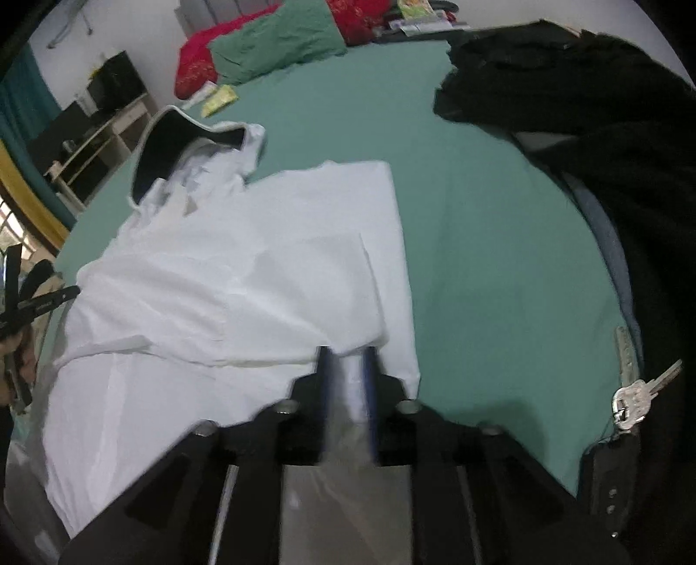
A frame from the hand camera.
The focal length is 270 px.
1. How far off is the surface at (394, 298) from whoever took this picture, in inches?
5.7 in
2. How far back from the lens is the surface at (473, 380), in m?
0.120 m
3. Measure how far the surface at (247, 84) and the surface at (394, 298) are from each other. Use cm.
99.5 cm
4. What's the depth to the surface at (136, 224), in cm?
28.3 cm
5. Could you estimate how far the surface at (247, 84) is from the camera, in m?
0.695 m
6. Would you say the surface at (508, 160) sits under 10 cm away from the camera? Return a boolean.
False
